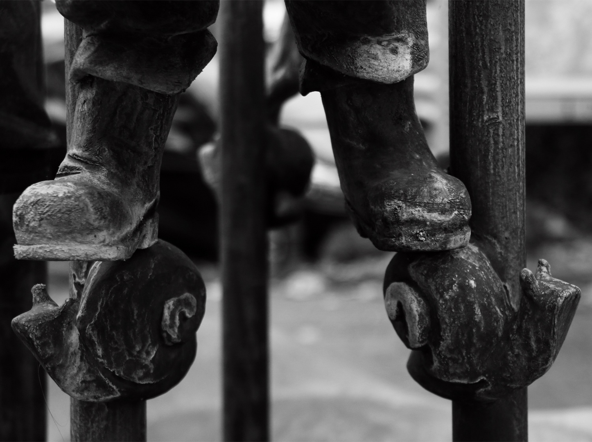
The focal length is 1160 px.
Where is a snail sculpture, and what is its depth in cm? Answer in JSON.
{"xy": [475, 322], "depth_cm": 46.2}
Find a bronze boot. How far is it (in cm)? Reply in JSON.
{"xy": [389, 165], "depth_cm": 47.6}
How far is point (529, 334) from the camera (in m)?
0.474
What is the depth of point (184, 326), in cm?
47.9
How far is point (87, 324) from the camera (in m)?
0.460
